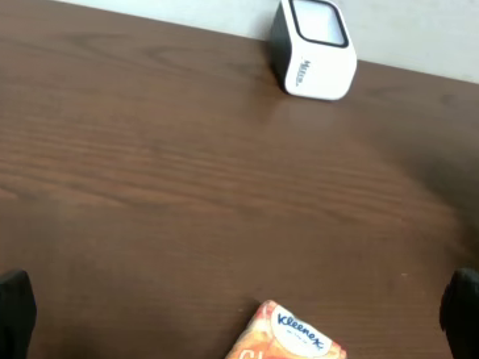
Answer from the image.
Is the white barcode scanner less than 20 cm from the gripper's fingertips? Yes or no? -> no
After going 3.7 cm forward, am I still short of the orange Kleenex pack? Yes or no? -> yes
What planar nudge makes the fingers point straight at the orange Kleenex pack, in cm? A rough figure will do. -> 3 cm right / 13 cm down
